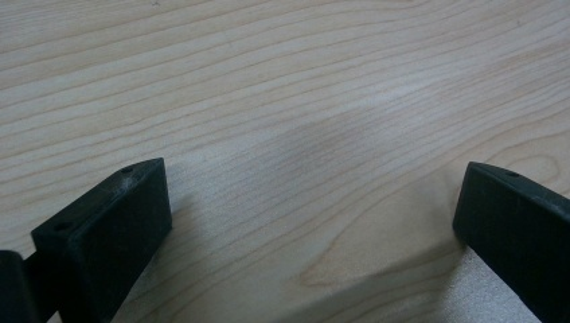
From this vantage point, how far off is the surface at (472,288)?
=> It's 9.3 cm away.
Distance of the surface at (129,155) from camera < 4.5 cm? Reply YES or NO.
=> NO
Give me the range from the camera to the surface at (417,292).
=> Its depth is about 9.3 cm.
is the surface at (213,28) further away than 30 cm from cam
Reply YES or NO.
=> NO
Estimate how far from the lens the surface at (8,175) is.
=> Roughly 10.7 cm from the viewpoint.
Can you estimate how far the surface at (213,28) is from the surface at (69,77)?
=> My estimate is 6.6 cm.
